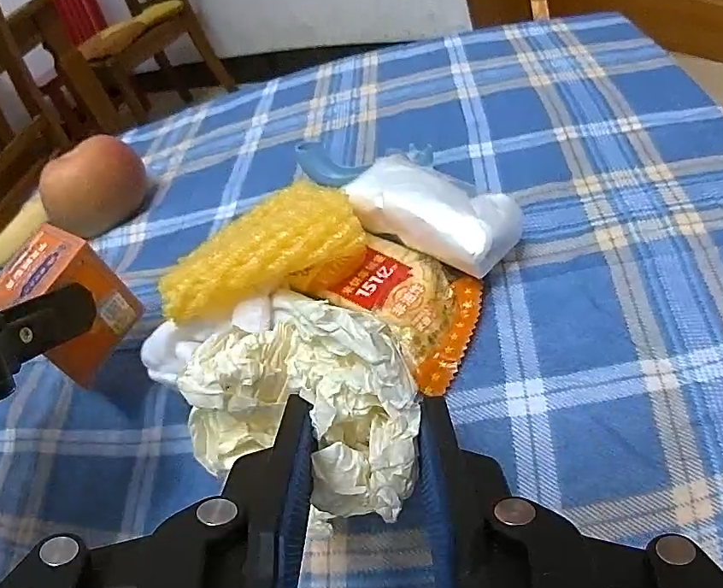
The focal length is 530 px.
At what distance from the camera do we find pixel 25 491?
206 mm

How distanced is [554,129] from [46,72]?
8.029 feet

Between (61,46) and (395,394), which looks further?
(61,46)

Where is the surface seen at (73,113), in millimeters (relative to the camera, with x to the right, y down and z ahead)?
(-1154, -710, 1802)

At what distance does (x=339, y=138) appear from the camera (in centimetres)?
32.4

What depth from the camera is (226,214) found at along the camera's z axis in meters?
0.303

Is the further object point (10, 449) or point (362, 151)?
point (362, 151)

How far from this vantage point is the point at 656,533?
12.6 cm

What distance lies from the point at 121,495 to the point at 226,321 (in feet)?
0.298

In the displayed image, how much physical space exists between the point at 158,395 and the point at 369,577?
0.413 ft

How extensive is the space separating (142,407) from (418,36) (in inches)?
58.38

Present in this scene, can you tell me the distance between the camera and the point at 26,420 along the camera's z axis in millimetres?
237

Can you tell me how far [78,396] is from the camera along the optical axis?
0.774 feet

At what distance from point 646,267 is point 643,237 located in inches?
0.67

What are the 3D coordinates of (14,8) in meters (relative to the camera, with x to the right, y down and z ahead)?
(-1.974, -1.583, 2.189)

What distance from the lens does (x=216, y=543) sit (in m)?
0.070

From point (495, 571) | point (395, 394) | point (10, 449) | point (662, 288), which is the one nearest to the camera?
point (495, 571)

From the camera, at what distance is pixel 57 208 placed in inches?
11.92

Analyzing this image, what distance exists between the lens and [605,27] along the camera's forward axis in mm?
335

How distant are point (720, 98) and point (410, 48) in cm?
115.5

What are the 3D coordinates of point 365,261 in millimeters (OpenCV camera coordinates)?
(1, -12, 207)

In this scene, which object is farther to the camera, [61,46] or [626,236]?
[61,46]

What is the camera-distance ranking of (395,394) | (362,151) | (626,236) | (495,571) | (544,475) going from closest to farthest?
1. (495,571)
2. (395,394)
3. (544,475)
4. (626,236)
5. (362,151)
